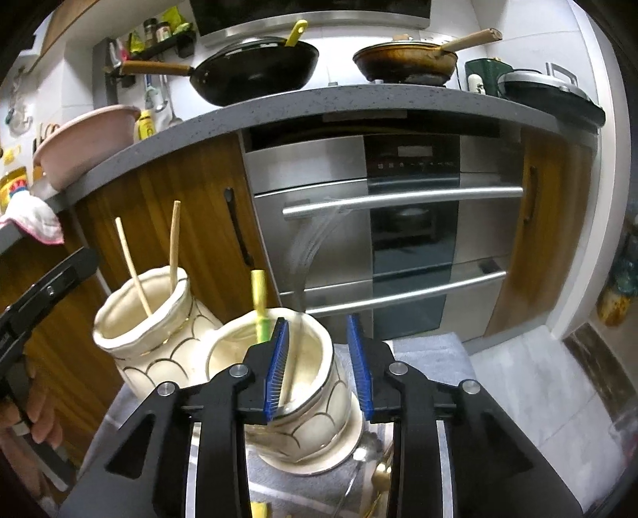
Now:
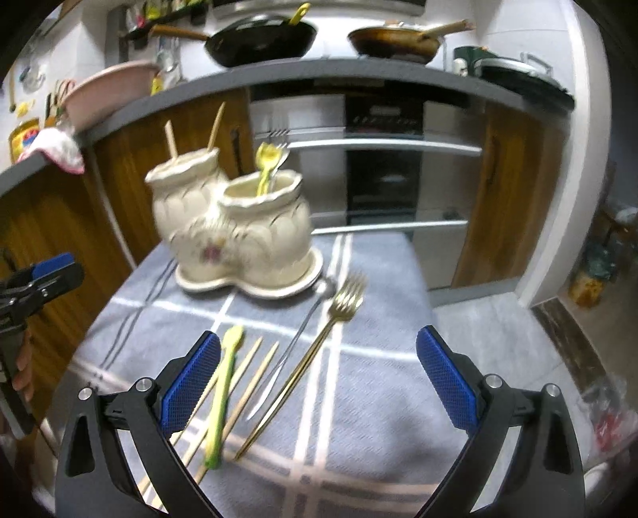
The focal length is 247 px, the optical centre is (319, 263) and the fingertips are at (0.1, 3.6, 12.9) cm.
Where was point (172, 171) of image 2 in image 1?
[124, 341]
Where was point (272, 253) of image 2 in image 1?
[298, 454]
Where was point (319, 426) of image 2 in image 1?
out of view
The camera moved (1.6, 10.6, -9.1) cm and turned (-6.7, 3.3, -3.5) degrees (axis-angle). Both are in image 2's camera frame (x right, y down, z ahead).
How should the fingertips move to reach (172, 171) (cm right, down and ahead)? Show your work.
In image 1: (124, 341)
Lens distortion: too large to triangulate
Depth by eye ≈ 18.3 cm
Right of the camera ≈ -13.3 cm
Down from the camera ≈ -8.3 cm
Offset = (right, down, depth) - fingertips = (-13.3, -8.3, 18.3) - (0.1, 3.6, 12.9) = (-13.4, -11.9, 5.4) cm
Would the fingertips close on that exact spot? no
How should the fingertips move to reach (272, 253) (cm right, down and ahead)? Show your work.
In image 1: (298, 454)
Lens distortion: too large to triangulate
Depth by eye ≈ 21.5 cm
Right of the camera = (x - centre x) · depth / focal length = (272 - 319) · 21.5 / 247 = -4.1 cm
Down from the camera = (y - centre y) · depth / focal length = (253 - 263) · 21.5 / 247 = -0.9 cm
Offset = (right, down, depth) - fingertips = (-4.1, -0.9, 21.5) - (0.1, 3.6, 12.9) = (-4.2, -4.5, 8.6) cm
Would the fingertips close on that exact spot? no
